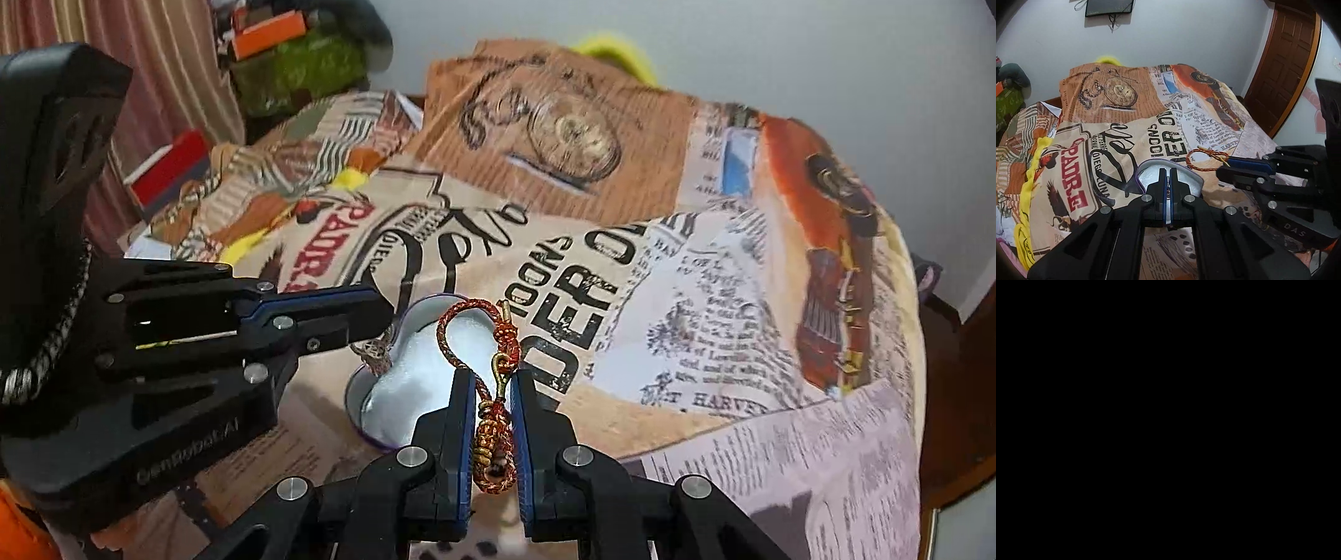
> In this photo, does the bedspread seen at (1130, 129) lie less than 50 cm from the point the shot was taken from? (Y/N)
Y
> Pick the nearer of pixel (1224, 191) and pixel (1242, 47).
Pixel (1224, 191)
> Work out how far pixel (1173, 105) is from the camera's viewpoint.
36.3 cm
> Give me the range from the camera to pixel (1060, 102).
53.2 cm
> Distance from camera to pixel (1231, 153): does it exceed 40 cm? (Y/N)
N
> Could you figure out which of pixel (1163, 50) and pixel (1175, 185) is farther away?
Pixel (1163, 50)
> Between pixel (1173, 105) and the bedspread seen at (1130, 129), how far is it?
13.8 cm
